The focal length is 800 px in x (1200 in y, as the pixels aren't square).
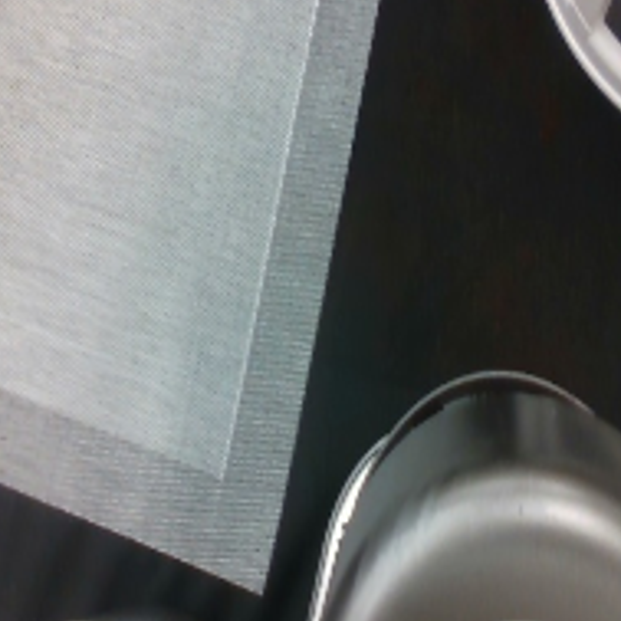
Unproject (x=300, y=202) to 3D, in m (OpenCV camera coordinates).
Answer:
(-0.007, -0.050, 0.551)

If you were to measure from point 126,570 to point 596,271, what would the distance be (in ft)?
1.090

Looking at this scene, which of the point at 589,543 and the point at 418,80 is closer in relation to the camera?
the point at 589,543

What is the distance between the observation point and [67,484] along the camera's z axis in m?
0.543

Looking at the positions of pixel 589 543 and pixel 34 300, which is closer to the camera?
pixel 589 543

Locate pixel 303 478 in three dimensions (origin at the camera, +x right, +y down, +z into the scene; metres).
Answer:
(-0.004, 0.073, 0.526)

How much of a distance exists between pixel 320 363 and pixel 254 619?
0.387ft

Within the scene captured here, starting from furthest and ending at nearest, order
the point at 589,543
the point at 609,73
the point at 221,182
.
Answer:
the point at 221,182
the point at 609,73
the point at 589,543

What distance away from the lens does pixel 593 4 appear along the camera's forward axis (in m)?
0.498

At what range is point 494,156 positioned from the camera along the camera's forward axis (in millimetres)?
540

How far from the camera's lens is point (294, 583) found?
20.34 inches

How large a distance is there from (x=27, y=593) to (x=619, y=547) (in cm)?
45.3

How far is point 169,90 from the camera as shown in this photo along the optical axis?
570 mm

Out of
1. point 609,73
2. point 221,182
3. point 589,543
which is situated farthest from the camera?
point 221,182

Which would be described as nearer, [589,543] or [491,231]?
[589,543]

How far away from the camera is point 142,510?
53.5 cm

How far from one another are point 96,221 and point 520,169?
0.951 feet

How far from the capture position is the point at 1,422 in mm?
553

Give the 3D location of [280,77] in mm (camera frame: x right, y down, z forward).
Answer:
(-21, -108, 563)

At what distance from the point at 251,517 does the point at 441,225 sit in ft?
0.593

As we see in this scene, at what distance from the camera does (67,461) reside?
545 mm

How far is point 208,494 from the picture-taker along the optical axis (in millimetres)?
532

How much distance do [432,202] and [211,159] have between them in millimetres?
153
